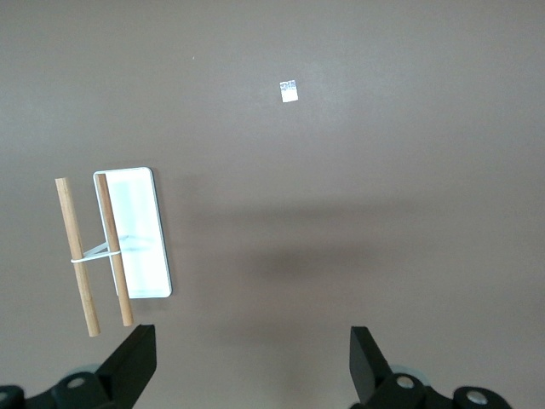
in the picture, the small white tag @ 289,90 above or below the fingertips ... above
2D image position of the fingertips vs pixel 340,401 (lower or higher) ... higher
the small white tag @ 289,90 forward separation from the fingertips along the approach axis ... 37.3 centimeters
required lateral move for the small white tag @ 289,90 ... right
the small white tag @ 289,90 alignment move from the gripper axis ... 3.1 centimeters to the right / 21.5 centimeters up
